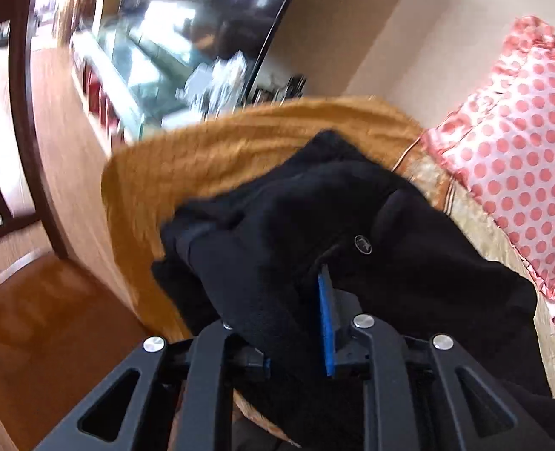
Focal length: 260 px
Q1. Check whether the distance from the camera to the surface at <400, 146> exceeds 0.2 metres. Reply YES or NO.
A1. YES.

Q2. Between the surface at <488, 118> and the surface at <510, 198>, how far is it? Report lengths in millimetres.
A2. 165 millimetres.

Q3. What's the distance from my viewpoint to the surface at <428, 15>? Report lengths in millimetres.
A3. 386 millimetres.

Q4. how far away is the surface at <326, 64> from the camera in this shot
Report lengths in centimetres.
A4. 62.5 centimetres.

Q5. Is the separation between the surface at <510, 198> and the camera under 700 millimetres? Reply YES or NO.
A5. YES.

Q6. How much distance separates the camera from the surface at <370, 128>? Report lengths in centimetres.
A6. 36.9 centimetres.

